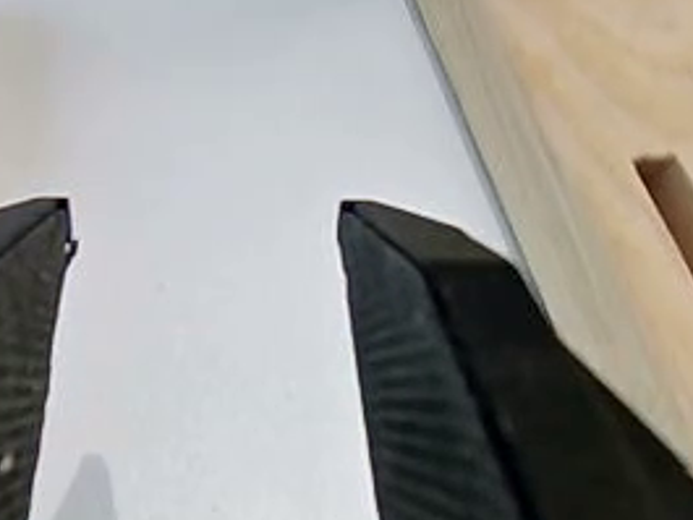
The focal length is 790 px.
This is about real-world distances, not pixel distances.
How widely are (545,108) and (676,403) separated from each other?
0.240 feet

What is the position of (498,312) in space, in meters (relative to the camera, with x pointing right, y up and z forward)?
(0.013, -0.004, 0.072)

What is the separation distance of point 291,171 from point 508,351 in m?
0.139

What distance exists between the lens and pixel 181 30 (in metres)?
0.212

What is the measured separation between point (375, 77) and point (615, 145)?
6.4 centimetres

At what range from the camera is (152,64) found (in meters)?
0.203

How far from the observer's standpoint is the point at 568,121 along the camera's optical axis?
8.01 inches

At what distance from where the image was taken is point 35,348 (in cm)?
8.3

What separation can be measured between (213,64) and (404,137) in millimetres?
56

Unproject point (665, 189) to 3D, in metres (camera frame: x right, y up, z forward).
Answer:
(0.076, 0.018, 0.208)

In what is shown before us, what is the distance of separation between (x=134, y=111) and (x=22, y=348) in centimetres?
12.8

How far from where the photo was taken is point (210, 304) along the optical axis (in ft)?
0.582

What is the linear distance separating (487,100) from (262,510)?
0.396 ft

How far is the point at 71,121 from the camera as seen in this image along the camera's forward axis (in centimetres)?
18.9

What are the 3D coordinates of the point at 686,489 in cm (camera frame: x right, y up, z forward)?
(2.4, -1.6, 6.3)

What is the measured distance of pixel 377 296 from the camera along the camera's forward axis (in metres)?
0.088

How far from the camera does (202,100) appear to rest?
20.3 centimetres

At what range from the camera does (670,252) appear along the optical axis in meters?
0.193
